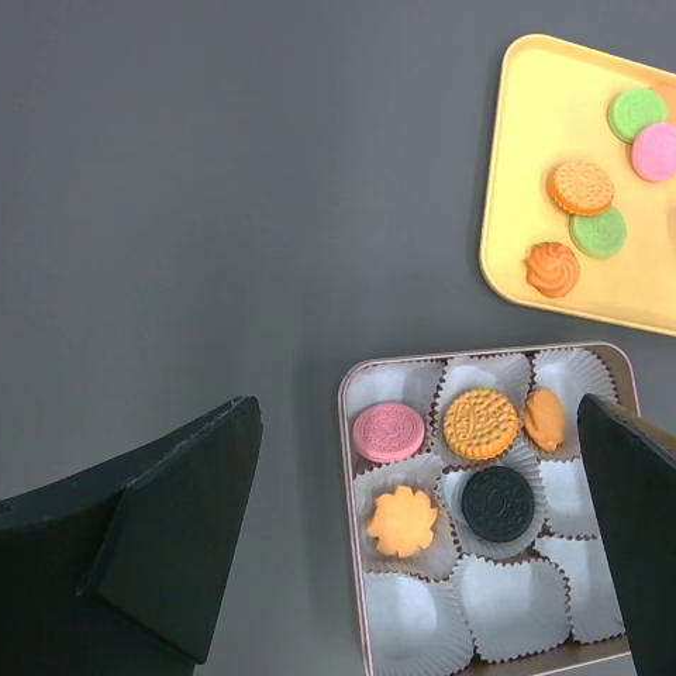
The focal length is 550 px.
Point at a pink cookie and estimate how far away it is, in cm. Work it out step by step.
Pixel: (658, 147)
Edges: (657, 123), (657, 180)
Apparent size = 180 - 123 = 57 px
Physical size ≈ 4.5 cm
Depth = focal length · physical size / apparent size = 550 · 4.5 / 57 = 43.4 cm
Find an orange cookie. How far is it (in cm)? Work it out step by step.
Pixel: (580, 186)
Edges: (548, 188), (613, 188)
Apparent size = 613 - 548 = 65 px
Physical size ≈ 5.0 cm
Depth = focal length · physical size / apparent size = 550 · 5.0 / 65 = 42.3 cm
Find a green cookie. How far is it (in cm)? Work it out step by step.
Pixel: (599, 235)
Edges: (594, 216), (604, 258)
Apparent size = √((604 - 594)² + (258 - 216)²) = 43 px
Physical size ≈ 3.3 cm
Depth = focal length · physical size / apparent size = 550 · 3.3 / 43 = 42.2 cm
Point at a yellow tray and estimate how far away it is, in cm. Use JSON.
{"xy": [665, 285], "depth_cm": 42.4}
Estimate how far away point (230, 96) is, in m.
0.38
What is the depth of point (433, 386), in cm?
35.8
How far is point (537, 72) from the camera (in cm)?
43.1
